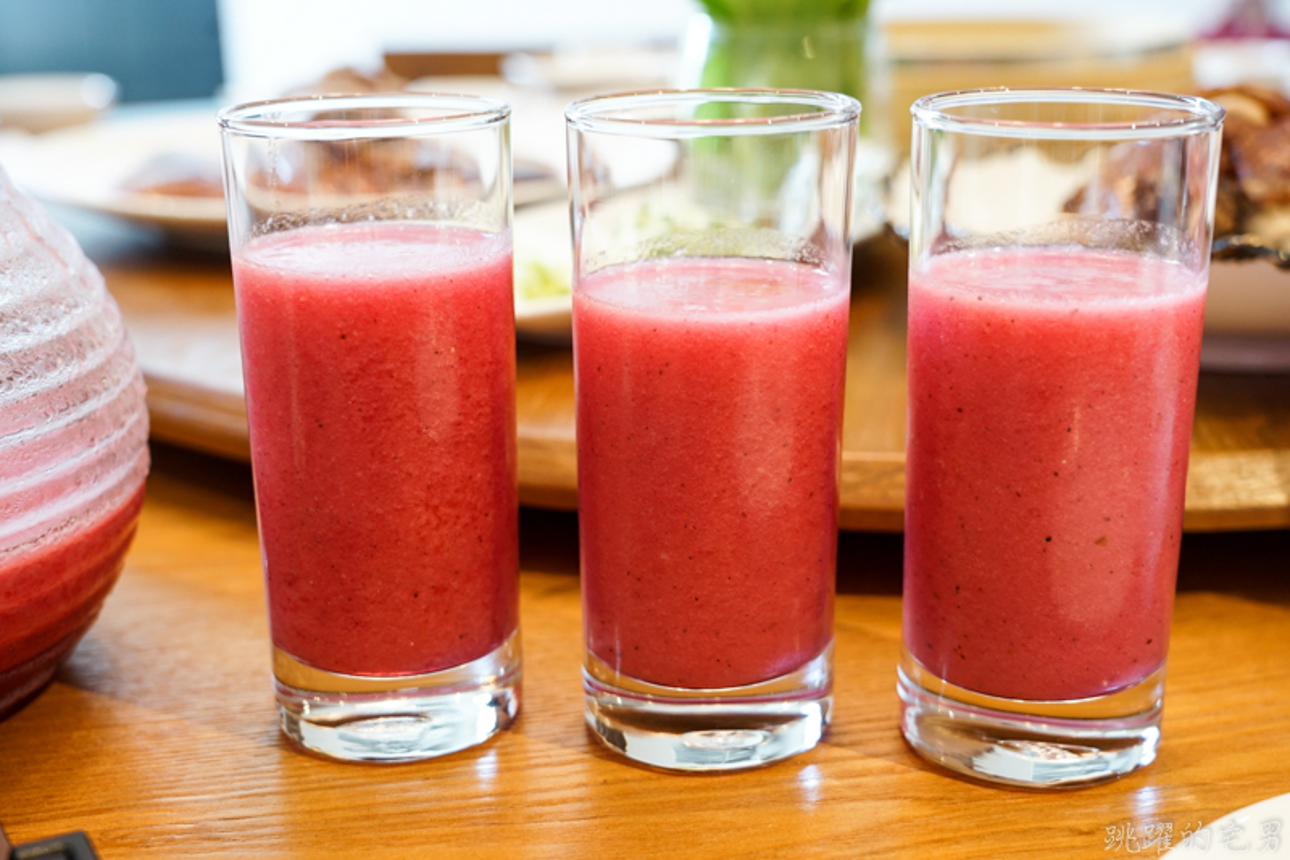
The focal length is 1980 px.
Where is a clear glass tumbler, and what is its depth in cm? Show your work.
Position in the image: (1048, 420)
Endpoints: (1024, 783), (1073, 91)
Apparent size = sqrt((1073 - 1024)^2 + (783 - 91)^2) = 694 px
True size ≈ 13.5 cm
Depth = focal length * true size / apparent size = 1980 * 13.5 / 694 = 38.5 cm
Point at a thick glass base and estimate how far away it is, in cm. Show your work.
Position in the image: (1029, 731)
Endpoints: (900, 722), (1158, 741)
Apparent size = sqrt((1158 - 900)^2 + (741 - 722)^2) = 259 px
True size ≈ 5.2 cm
Depth = focal length * true size / apparent size = 1980 * 5.2 / 259 = 39.8 cm
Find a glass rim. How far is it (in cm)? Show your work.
Position in the image: (1048, 129)
Endpoints: (910, 110), (1223, 116)
Apparent size = sqrt((1223 - 910)^2 + (116 - 110)^2) = 313 px
True size ≈ 5.9 cm
Depth = focal length * true size / apparent size = 1980 * 5.9 / 313 = 37.3 cm
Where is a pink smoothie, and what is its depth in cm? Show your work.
Position in the image: (382, 441)
Endpoints: (366, 228), (399, 673)
Apparent size = sqrt((399 - 366)^2 + (673 - 228)^2) = 446 px
True size ≈ 8.9 cm
Depth = focal length * true size / apparent size = 1980 * 8.9 / 446 = 39.5 cm
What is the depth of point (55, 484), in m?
0.396
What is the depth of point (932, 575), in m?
0.401
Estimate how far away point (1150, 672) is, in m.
0.399
